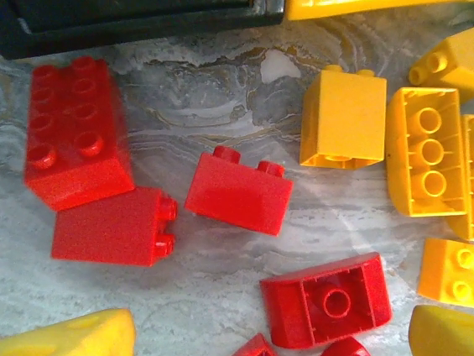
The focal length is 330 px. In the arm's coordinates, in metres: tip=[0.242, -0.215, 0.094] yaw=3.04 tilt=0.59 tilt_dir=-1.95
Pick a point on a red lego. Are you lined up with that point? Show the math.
Red lego: at (238, 195)
Going straight down, the gripper lands at: (244, 288)
Offset right in the picture ≈ -0.008 m
Offset up in the picture ≈ 0.038 m
Picture right, in the arm's axes = (cos(yaw), sin(yaw)) = (cos(3.04), sin(3.04)) = (-0.995, 0.101)
Picture up, in the arm's axes = (-sin(yaw), cos(yaw)) = (-0.101, -0.995)
Move = offset right * picture right + offset up * picture up = -0.008 * (-0.995, 0.101) + 0.038 * (-0.101, -0.995) = (0.004, -0.039) m
Target = tip + move = (0.242, -0.215) + (0.004, -0.039) = (0.246, -0.254) m
Distance to move = sqrt(0.004^2 + (-0.039)^2) = 0.039 m
Lined up (within 0.02 m)? 0.039 >= 0.02, so no
